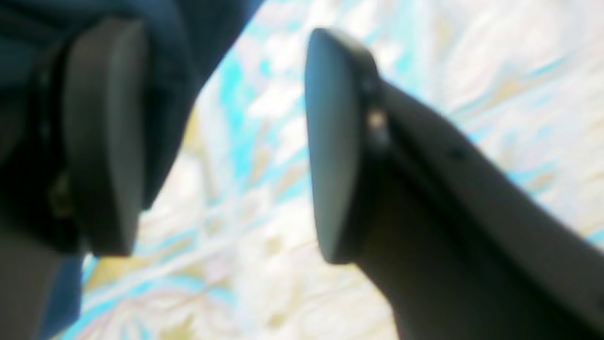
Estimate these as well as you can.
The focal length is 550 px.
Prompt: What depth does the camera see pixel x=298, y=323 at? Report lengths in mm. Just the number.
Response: 239

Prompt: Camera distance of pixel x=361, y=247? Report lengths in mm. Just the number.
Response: 98

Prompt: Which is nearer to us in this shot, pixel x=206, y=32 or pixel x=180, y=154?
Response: pixel x=206, y=32

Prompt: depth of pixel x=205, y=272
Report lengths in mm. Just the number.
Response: 207

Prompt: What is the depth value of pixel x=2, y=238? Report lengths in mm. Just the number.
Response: 74

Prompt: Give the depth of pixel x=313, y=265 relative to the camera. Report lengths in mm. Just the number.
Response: 233

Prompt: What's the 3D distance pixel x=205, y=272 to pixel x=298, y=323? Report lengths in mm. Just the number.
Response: 52

